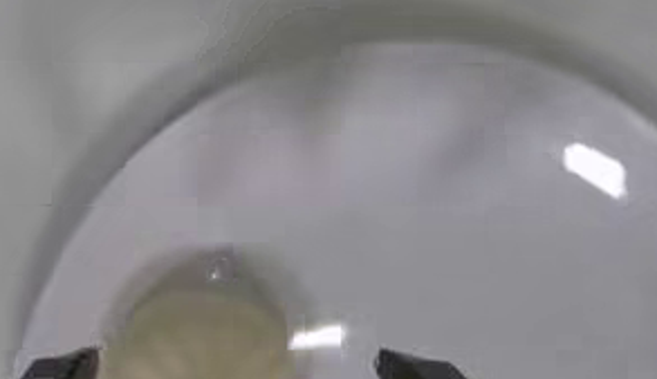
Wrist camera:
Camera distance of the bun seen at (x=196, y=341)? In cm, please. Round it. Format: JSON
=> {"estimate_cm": 29}
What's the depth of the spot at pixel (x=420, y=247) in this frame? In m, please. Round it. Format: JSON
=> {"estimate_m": 0.32}
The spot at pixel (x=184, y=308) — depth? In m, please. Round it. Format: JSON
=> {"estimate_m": 0.29}
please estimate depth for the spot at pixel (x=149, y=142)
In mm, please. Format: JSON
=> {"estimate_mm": 280}
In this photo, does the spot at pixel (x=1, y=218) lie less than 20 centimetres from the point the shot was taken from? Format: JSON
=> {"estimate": false}
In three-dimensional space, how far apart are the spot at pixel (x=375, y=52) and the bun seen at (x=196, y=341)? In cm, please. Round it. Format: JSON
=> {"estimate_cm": 13}
